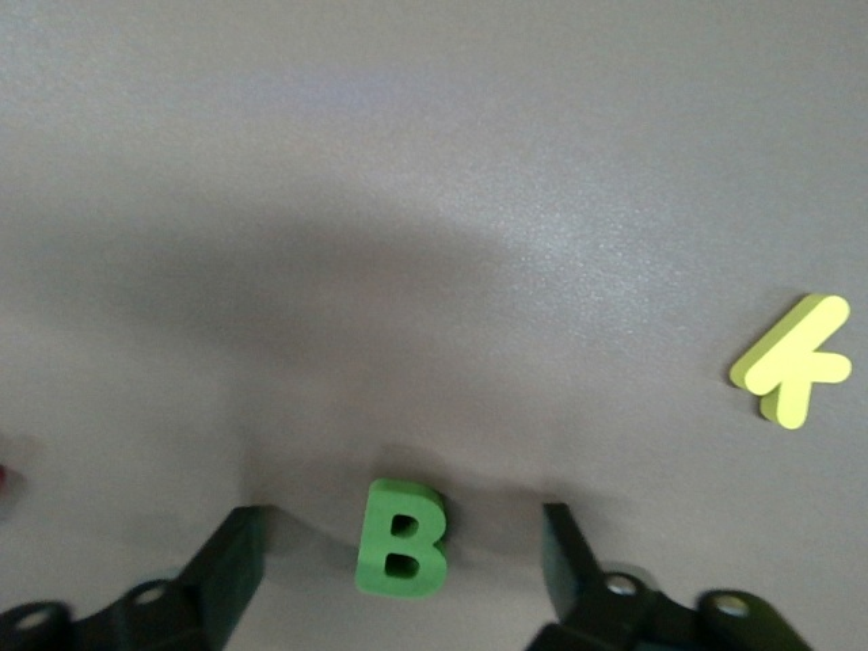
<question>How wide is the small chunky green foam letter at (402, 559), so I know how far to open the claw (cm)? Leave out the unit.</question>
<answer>2.2</answer>
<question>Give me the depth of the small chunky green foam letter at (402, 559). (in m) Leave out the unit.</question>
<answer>0.149</answer>
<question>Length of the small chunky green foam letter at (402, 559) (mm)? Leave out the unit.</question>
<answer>33</answer>
